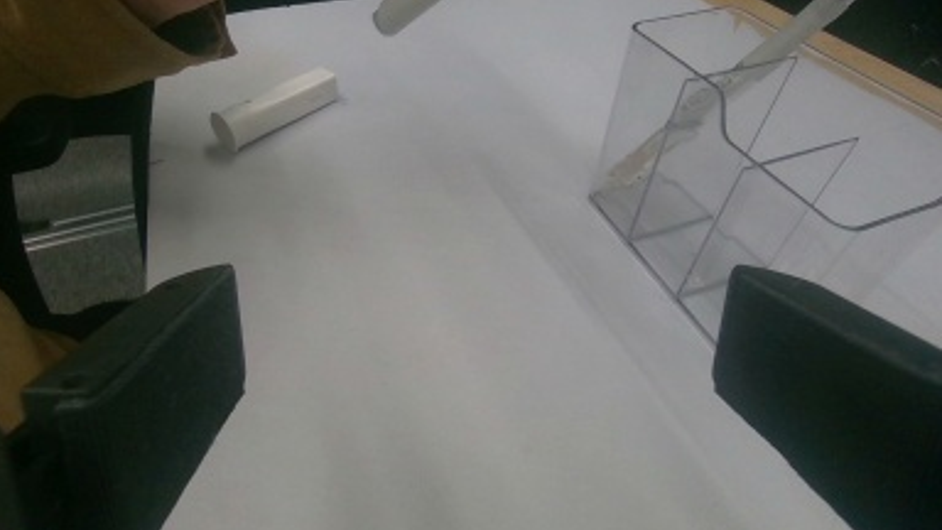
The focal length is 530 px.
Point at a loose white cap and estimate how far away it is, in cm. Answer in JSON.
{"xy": [273, 106], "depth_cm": 34.7}
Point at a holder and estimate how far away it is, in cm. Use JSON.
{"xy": [764, 192], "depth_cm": 19.4}
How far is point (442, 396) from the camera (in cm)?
22.6
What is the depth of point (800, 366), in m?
0.072
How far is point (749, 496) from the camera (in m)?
0.197
